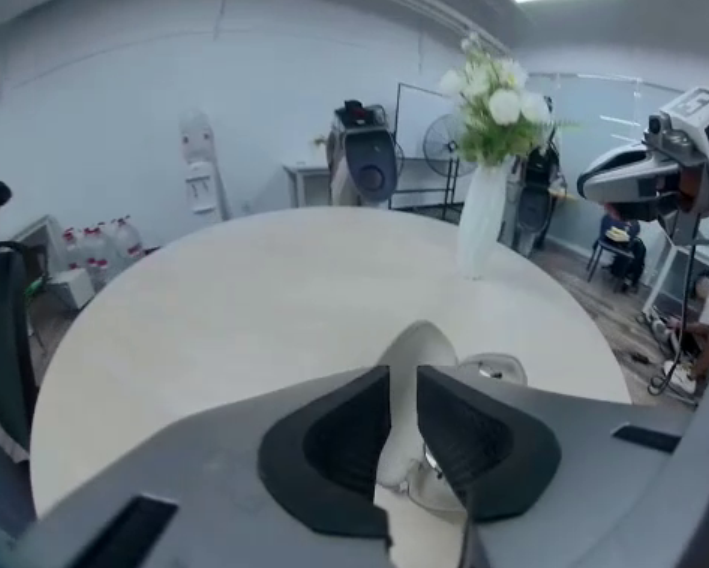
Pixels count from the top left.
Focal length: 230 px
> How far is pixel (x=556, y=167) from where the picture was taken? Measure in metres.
Its depth is about 1.435 metres.
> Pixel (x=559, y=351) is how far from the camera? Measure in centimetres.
Close to 23.8 centimetres.
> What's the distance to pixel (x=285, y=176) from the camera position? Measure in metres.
The camera is 2.330 metres from pixel (x=285, y=176).
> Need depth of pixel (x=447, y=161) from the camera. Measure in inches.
The camera is 101.6 inches from pixel (x=447, y=161).
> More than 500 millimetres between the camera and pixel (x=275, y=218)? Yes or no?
yes
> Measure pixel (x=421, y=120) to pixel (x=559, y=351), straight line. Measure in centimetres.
I get 306.2 centimetres.
